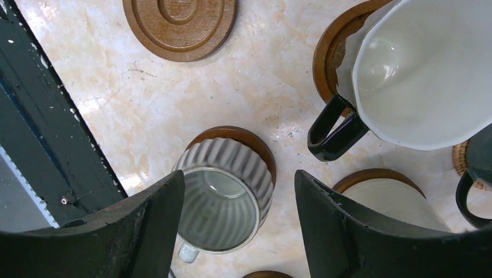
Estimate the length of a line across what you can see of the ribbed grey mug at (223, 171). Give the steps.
True size ≈ 12.4 cm
Opposite edges: (220, 126), (230, 252)
Size in the image = sqrt((230 - 220)^2 + (252 - 126)^2) = 126 px
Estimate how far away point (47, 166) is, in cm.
31.4
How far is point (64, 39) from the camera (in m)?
0.266
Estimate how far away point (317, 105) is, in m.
0.256
